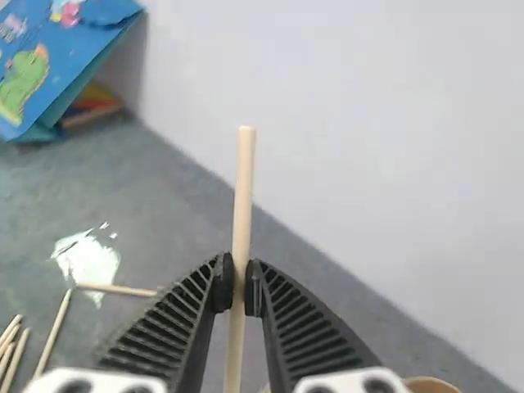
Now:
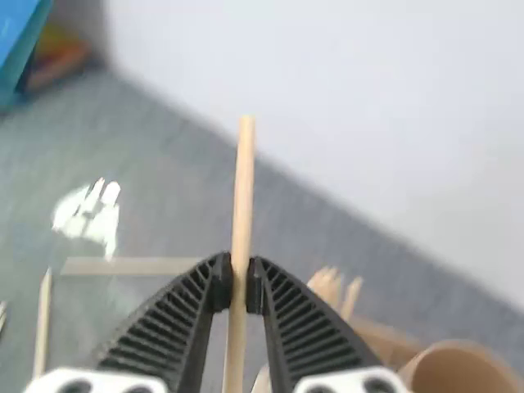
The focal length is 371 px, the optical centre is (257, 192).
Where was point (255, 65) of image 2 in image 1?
[268, 129]
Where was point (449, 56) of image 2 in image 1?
[433, 136]
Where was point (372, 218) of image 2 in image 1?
[362, 275]
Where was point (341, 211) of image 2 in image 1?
[334, 266]
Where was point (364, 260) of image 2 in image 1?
[354, 314]
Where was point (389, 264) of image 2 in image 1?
[377, 320]
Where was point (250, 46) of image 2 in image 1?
[267, 113]
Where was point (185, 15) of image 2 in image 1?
[214, 84]
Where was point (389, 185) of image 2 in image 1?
[379, 245]
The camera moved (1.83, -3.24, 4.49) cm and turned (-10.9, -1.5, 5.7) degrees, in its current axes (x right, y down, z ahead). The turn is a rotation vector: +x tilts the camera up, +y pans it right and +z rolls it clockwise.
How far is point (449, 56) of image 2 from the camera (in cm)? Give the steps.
Same point in image 1: (433, 136)
Lens distortion: small
Corrected for the turn = (433, 136) rotated by (10.9, 1.5, -5.7) degrees = (444, 40)
Parallax in y = 40 - 56 = -16 px
Pixels from centre = 40 - 192 = -152 px
Depth = (focal length × move down - pixels from centre × move ahead) / parallax = (371 × (-3.24) - (-152) × 4.49) / (-16) = (-1202.04 - (-682.48)) / (-16) = -519.56 / (-16) = 32.5 cm
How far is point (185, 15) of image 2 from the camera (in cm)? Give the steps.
Same point in image 1: (214, 84)
Lens distortion: small
Corrected for the turn = (214, 84) rotated by (10.9, 1.5, -5.7) degrees = (206, 7)
Parallax in x = 206 - 185 = 21 px
Pixels from centre = 206 - 257 = -51 px
Depth = (focal length × move right - pixels from centre × move ahead) / parallax = (371 × 1.83 - (-51) × 4.49) / 21 = (678.93 - (-228.99)) / 21 = 907.92 / 21 = 43.2 cm
